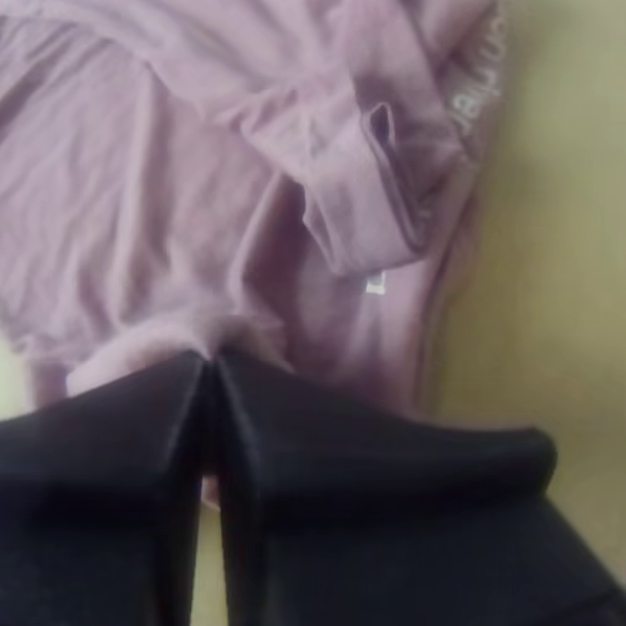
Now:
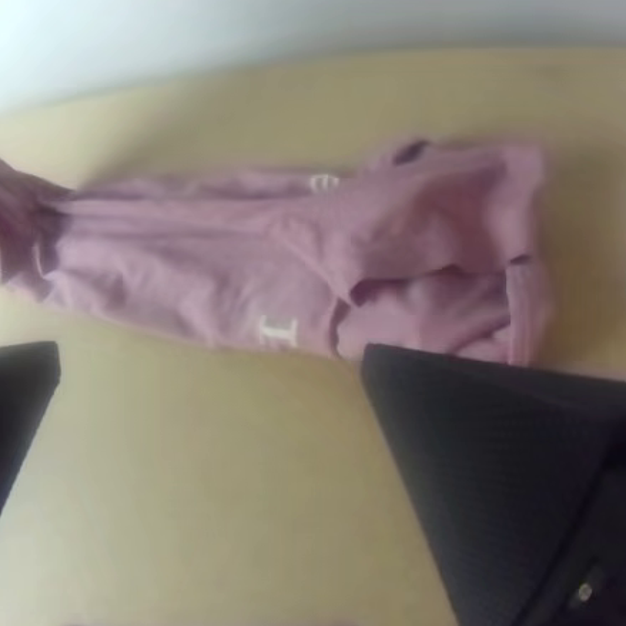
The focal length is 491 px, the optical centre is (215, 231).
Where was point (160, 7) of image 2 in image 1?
out of view
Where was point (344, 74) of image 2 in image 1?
out of view
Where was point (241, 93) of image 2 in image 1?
out of view
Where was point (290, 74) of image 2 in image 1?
out of view
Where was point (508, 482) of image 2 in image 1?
on the gripper
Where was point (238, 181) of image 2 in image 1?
out of view
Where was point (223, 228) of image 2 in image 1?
out of view
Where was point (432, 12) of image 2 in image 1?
out of view
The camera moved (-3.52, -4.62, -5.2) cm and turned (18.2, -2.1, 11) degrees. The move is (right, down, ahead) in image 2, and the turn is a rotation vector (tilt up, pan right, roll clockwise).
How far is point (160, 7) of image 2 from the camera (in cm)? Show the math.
Match in image 1: out of view, so can't triangulate
Estimated depth ≈ 62.2 cm
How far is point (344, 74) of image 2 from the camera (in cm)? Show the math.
Match in image 1: out of view, so can't triangulate
Estimated depth ≈ 43.6 cm
